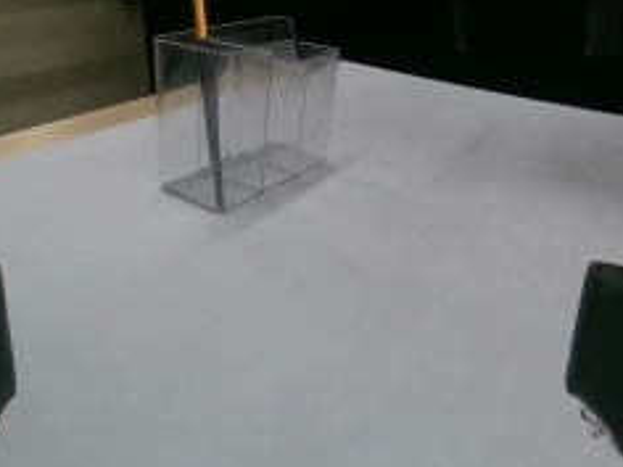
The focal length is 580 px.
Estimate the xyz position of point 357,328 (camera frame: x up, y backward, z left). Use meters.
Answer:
(-0.045, -0.276, -0.021)

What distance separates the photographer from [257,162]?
0.374m

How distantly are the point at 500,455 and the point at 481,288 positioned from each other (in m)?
0.113

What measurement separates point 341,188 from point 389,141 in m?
0.116

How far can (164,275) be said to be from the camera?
0.297m

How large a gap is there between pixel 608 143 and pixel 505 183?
0.524 ft

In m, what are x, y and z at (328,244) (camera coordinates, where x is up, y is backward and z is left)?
(-0.006, -0.343, -0.009)

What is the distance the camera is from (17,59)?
1528 millimetres

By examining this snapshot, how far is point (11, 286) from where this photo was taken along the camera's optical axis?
27.3 centimetres

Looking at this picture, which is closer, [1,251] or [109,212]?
[1,251]

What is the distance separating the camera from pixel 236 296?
0.943ft

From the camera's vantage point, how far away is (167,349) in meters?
0.247

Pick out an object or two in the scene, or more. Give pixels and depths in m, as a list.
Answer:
- holder [241,114]: 0.344 m

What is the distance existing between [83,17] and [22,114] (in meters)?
0.355

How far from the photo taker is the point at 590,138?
555mm

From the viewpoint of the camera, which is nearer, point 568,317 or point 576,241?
point 568,317

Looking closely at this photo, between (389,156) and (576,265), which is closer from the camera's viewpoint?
(576,265)

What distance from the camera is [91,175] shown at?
0.396 meters
